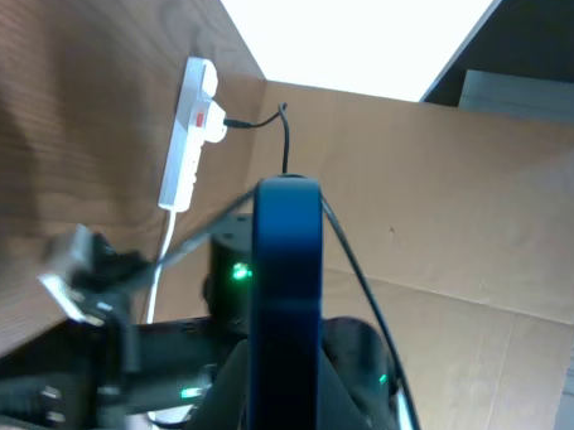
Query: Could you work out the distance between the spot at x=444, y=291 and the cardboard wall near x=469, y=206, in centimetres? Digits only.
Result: 19.2
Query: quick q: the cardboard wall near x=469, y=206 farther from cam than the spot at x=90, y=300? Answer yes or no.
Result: yes
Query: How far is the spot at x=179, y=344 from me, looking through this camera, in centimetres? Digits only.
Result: 26.7
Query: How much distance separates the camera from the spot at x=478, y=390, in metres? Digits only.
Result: 0.879
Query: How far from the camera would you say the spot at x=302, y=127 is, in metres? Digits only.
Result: 0.958
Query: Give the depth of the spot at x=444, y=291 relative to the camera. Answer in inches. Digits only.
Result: 35.3
